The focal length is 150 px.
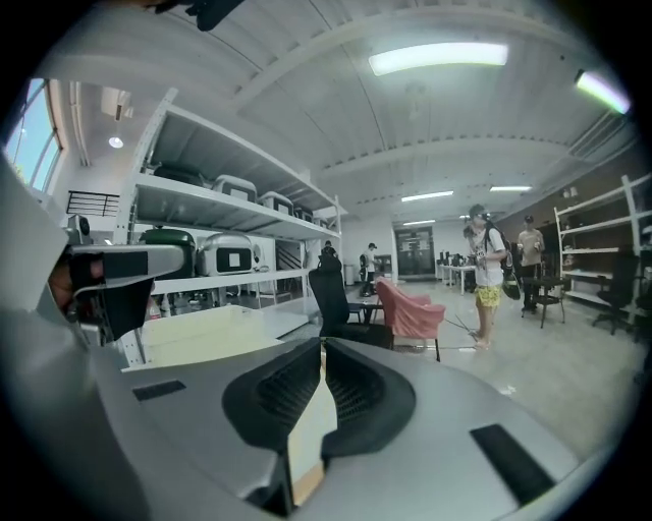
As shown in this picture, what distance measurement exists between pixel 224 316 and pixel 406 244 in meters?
5.43

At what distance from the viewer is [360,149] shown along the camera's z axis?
2.10 m

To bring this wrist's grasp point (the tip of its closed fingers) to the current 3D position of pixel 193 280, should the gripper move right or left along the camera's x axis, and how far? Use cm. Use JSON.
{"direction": "left", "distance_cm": 54.1}

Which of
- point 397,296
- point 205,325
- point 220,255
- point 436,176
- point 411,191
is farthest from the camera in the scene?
point 411,191

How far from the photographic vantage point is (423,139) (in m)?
1.73

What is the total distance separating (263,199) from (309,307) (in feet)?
3.57

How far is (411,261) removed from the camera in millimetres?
4804

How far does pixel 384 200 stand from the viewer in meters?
4.11

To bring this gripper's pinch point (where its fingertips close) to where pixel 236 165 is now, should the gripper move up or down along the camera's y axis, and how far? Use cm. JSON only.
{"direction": "up", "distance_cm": 77.1}

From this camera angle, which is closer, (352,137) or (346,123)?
(346,123)

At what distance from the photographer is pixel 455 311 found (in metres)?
2.28

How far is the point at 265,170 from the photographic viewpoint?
1060 mm

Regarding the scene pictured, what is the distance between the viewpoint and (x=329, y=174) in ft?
8.63

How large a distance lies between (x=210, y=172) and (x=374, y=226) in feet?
15.59

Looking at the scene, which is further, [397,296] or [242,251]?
[397,296]

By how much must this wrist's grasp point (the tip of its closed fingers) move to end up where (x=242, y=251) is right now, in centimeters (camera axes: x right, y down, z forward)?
(-50.3, -11.9, 79.5)

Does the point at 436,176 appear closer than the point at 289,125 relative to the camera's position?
No

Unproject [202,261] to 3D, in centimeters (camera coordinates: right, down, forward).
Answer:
(-68.6, -0.7, 73.3)

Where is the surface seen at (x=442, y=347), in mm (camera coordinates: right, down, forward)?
(1380, 993, 1384)

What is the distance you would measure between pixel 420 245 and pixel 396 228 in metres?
0.99

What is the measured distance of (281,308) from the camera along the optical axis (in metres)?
1.50

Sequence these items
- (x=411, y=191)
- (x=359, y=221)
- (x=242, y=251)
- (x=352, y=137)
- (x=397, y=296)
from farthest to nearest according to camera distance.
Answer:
(x=359, y=221) → (x=411, y=191) → (x=352, y=137) → (x=397, y=296) → (x=242, y=251)

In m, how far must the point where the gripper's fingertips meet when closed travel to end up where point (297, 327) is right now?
1.11

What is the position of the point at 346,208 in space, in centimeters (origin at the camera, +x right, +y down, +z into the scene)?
(69.4, -164.4, 446.9)

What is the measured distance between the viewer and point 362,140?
1916 mm

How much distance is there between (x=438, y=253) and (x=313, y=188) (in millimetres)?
5034

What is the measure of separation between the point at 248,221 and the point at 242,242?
0.977 feet
